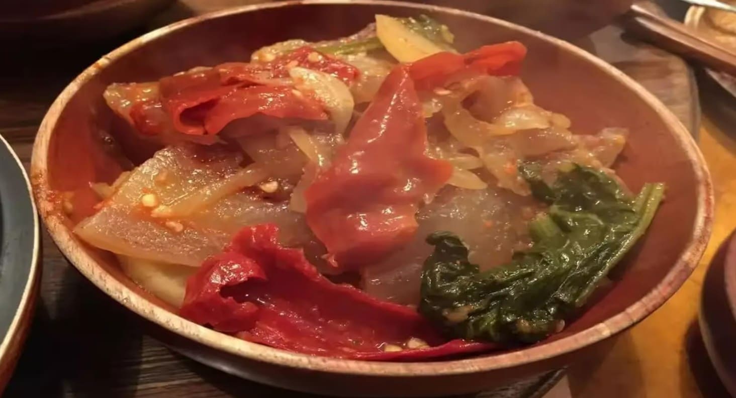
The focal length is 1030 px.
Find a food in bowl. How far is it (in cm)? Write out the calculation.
Location: (366, 196)
Edges: (101, 183), (653, 214)
Apparent span = √((653 - 101)² + (214 - 183)²) = 553 px
True span ≈ 14.2 cm
Distance from the camera = focal length · true span / apparent span = 1030 · 14.2 / 553 = 26.4 cm
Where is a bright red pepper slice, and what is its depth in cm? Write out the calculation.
Location: (303, 306)
Edges: (193, 275), (493, 345)
Apparent span = √((493 - 193)² + (345 - 275)²) = 308 px
True span ≈ 7.5 cm
Distance from the camera = focal length · true span / apparent span = 1030 · 7.5 / 308 = 25.1 cm
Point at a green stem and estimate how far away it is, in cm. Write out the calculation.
Location: (628, 242)
Edges: (580, 305), (661, 185)
Apparent span = √((661 - 580)² + (305 - 185)²) = 145 px
True span ≈ 3.9 cm
Distance from the camera = focal length · true span / apparent span = 1030 · 3.9 / 145 = 27.7 cm
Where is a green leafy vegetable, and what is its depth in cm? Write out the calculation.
Location: (540, 268)
Edges: (436, 323), (661, 184)
Apparent span = √((661 - 436)² + (323 - 184)²) = 264 px
True span ≈ 6.6 cm
Distance from the camera = focal length · true span / apparent span = 1030 · 6.6 / 264 = 25.8 cm
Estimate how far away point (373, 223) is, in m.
0.26
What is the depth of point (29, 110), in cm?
33.3
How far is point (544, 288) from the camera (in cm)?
25.2
